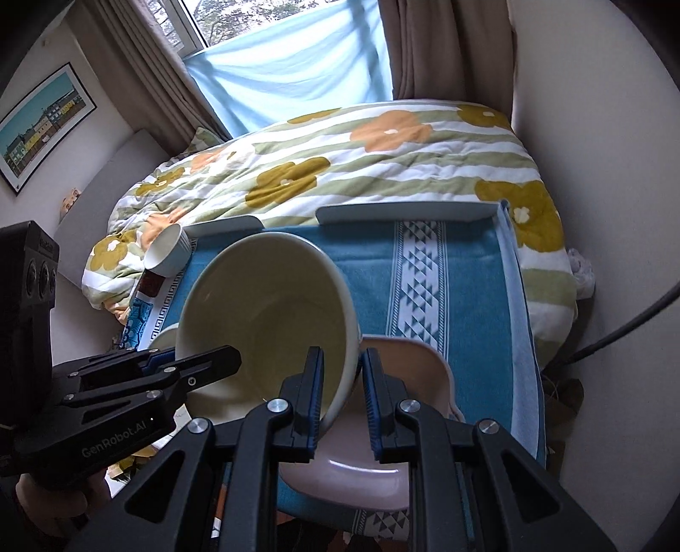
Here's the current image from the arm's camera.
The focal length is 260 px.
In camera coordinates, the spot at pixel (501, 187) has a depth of 0.551 meters.
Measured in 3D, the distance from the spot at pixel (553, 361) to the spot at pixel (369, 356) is 0.618 meters.
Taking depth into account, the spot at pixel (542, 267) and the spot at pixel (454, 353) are 0.348 meters apart.
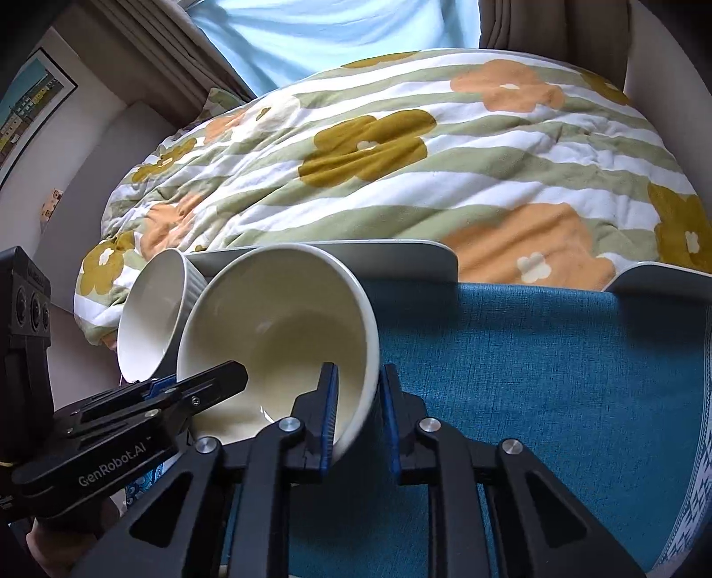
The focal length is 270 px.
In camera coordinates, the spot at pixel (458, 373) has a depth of 0.137 meters.
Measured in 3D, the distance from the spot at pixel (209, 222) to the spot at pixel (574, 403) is 0.718 meters.
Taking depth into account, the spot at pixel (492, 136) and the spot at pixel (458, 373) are 0.476 meters apart.
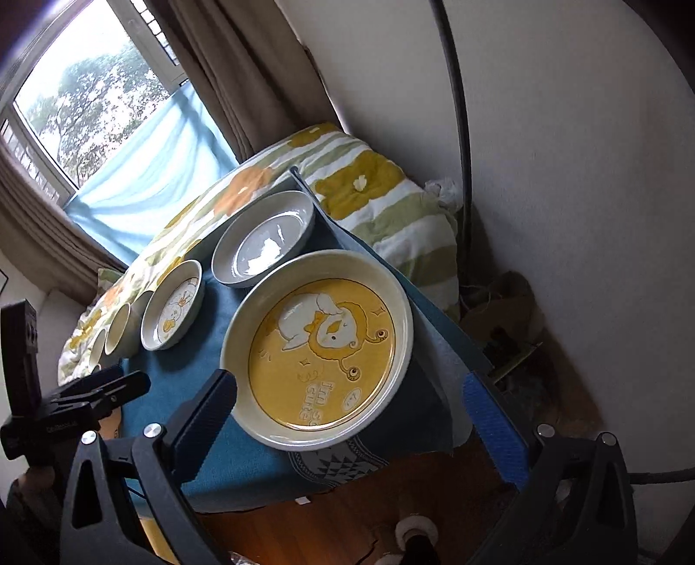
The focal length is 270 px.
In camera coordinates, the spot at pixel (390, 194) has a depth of 0.580 meters.
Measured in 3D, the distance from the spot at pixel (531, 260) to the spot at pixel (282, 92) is 1.311 meters.
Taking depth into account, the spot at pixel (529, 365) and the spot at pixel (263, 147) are 1.484 meters apart.
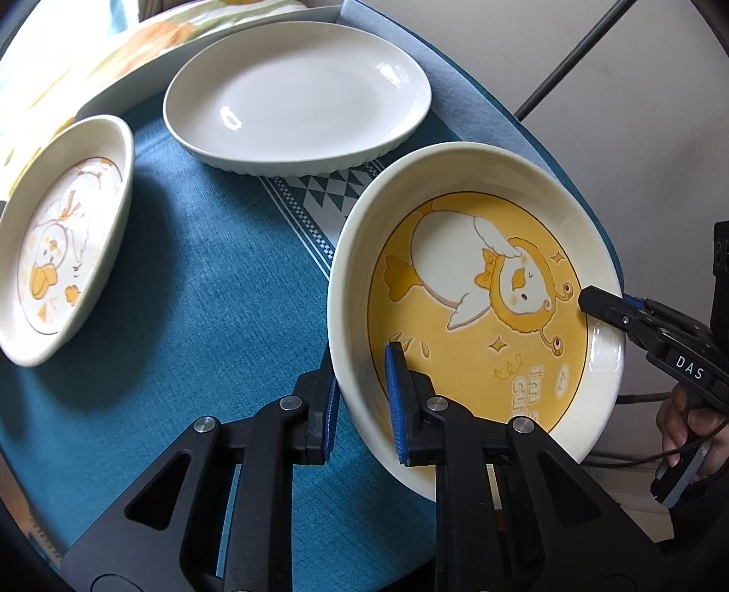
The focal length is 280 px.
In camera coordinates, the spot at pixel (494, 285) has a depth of 0.143 meters.
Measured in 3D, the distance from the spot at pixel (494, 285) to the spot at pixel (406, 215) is 0.061 meters.
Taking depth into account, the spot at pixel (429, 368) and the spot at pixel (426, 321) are 0.023 meters apart.
